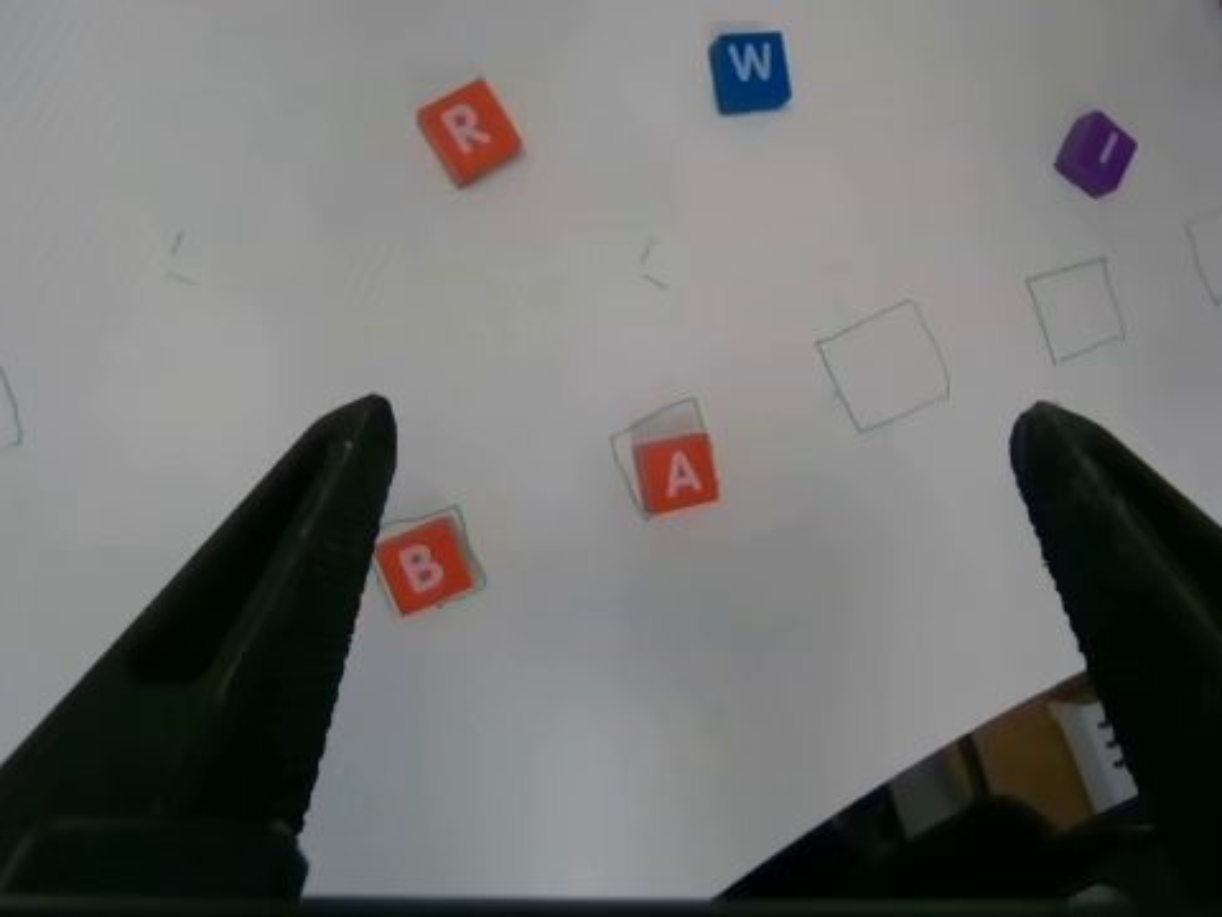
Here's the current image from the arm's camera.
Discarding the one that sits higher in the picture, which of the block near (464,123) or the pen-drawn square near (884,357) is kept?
the pen-drawn square
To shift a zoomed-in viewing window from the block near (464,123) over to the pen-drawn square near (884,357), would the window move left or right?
right
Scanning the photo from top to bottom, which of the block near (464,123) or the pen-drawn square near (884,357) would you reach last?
the pen-drawn square
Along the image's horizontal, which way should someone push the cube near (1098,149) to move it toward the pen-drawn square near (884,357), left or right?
left
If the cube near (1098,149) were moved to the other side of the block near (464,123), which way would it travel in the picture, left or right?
left
